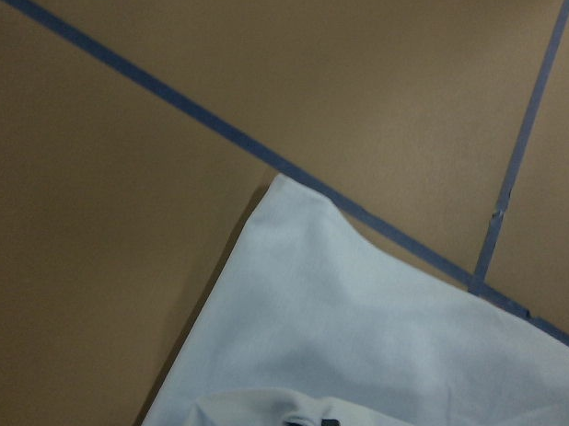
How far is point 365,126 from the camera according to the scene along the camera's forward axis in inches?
12.49

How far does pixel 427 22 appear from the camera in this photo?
1.162 feet

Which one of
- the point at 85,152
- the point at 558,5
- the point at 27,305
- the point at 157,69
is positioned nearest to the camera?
the point at 27,305

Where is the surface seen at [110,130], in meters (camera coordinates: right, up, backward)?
(-0.108, 0.052, -0.267)

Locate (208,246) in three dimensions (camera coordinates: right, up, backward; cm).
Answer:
(-4.7, -2.1, -26.6)

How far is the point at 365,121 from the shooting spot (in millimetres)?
318

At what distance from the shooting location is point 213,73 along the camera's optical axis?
0.965 ft

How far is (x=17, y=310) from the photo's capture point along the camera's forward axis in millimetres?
233

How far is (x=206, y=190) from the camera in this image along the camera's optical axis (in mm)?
274

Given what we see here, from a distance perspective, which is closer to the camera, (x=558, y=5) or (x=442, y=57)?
(x=442, y=57)

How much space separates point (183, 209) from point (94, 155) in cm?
6.2

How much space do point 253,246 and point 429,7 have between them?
255mm

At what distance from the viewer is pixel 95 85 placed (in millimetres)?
270

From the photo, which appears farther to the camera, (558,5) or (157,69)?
(558,5)

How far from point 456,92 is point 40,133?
303 millimetres

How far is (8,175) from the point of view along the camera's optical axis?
24.6 cm

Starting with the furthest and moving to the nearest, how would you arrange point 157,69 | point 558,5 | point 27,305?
1. point 558,5
2. point 157,69
3. point 27,305

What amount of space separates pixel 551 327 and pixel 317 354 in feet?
0.634

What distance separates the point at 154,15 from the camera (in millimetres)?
292

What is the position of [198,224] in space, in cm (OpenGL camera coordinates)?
(-5.4, -0.7, -26.8)

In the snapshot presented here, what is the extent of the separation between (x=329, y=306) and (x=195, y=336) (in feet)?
0.273

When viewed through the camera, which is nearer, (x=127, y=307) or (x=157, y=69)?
(x=127, y=307)

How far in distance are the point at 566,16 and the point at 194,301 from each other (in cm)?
42.4
